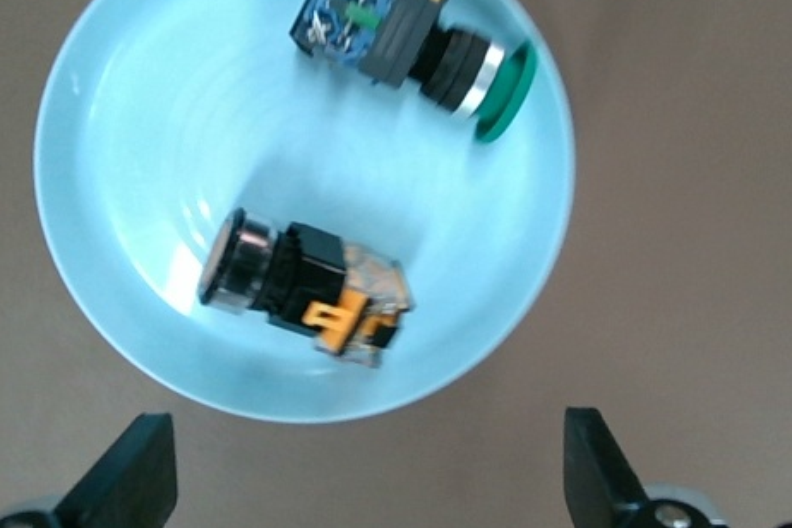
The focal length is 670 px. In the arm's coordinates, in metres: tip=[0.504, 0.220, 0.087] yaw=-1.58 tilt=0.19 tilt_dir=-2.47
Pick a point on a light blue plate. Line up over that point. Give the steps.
Light blue plate: pixel (187, 110)
Where the gripper would land: (362, 313)
Gap right in the image ≈ -0.058 m
Gap up in the image ≈ 0.067 m
Image right, in the arm's axes = (cos(yaw), sin(yaw)) = (cos(-1.58), sin(-1.58)) = (-0.009, -1.000)
Image up, in the arm's axes = (-sin(yaw), cos(yaw)) = (1.000, -0.009)
Move = gap right * image right + gap up * image up = -0.058 * (-0.009, -1.000) + 0.067 * (1.000, -0.009) = (0.068, 0.057) m
New position = tip + move = (0.504, 0.220) + (0.068, 0.057) = (0.572, 0.277) m
Length of the move = sqrt(0.068^2 + 0.057^2) = 0.089 m
Already lined up (within 0.02 m)? 0.089 >= 0.02, so no
